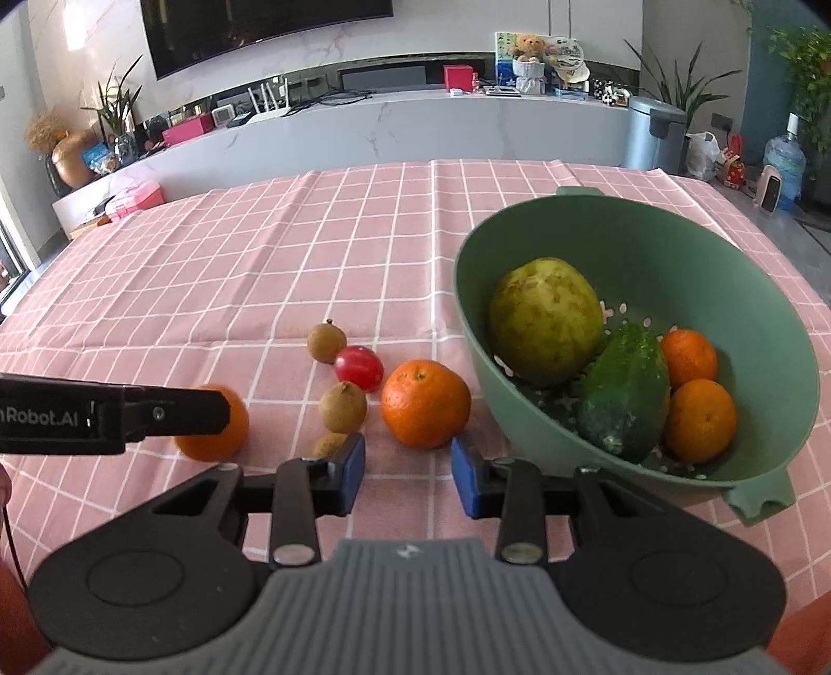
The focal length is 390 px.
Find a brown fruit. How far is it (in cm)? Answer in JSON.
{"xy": [342, 408], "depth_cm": 19.8}
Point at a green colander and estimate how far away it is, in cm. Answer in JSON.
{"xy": [659, 270], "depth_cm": 22.1}
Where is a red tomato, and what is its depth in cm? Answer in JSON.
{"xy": [359, 366], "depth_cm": 21.7}
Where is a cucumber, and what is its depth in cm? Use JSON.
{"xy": [624, 404], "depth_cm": 10.4}
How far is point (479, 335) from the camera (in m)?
0.182
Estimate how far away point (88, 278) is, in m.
0.399
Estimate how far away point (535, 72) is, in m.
1.311
